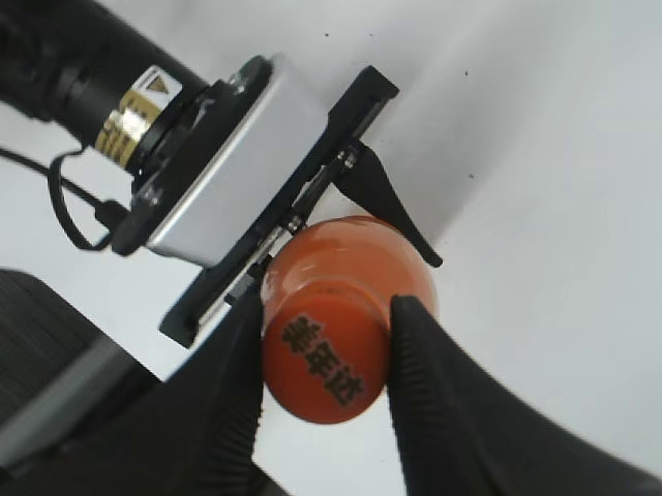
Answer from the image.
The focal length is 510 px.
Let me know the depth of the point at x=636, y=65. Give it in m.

about 0.324m

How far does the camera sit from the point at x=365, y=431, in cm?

about 35.7cm

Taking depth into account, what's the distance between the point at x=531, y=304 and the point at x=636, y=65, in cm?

about 16.6cm

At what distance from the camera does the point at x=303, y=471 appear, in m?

about 0.362m

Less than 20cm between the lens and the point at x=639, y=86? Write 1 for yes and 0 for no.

0

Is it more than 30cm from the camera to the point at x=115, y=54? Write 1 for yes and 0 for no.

0

